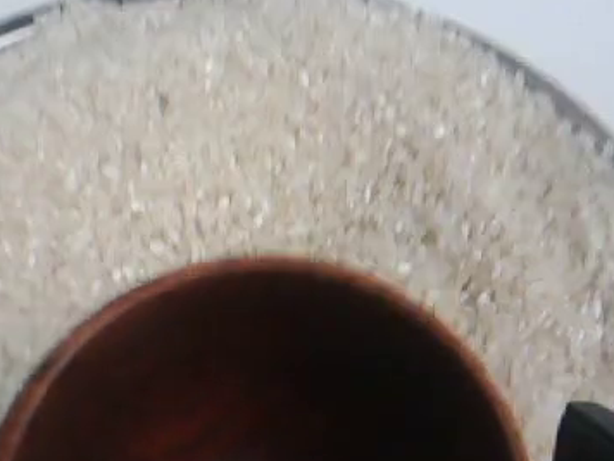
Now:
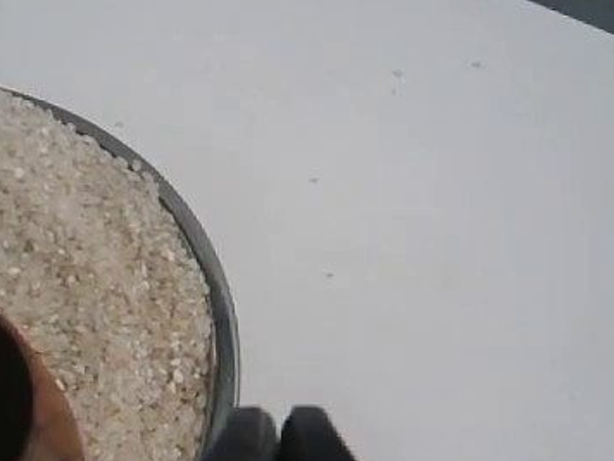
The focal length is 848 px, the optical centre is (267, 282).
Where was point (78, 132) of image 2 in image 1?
[528, 88]
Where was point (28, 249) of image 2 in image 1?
[428, 241]
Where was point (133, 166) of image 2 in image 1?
[602, 149]
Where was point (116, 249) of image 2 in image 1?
[560, 268]
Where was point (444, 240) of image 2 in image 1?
out of view
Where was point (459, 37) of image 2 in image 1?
out of view
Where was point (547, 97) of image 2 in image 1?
out of view
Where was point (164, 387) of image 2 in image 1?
out of view
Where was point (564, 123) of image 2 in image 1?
out of view
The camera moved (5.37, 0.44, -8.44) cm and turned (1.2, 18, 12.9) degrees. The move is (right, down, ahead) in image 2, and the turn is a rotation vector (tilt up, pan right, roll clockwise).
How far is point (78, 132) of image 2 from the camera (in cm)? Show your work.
Match in image 1: (528, 88)
Lens distortion: small
With the camera's turn undone = (528, 88) rotated by (-1.2, -18, -12.9) degrees = (210, 92)
Disparity in x = 210 - 78 = 132 px
Pixels from centre = 210 - 267 = -57 px
Depth = (focal length × move right - pixels from centre × move ahead) / disparity = (848 × 5.37 - (-57) × (-8.44)) / 132 = (4553.76 - 481.08) / 132 = 4072.68 / 132 = 30.9 cm
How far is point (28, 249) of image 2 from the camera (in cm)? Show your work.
Match in image 1: (428, 241)
Lens distortion: small
With the camera's turn undone = (428, 241) rotated by (-1.2, -18, -12.9) degrees = (150, 254)
Disparity in x = 150 - 28 = 122 px
Pixels from centre = 150 - 267 = -117 px
Depth = (focal length × move right - pixels from centre × move ahead) / disparity = (848 × 5.37 - (-117) × (-8.44)) / 122 = (4553.76 - 987.48) / 122 = 3566.28 / 122 = 29.2 cm
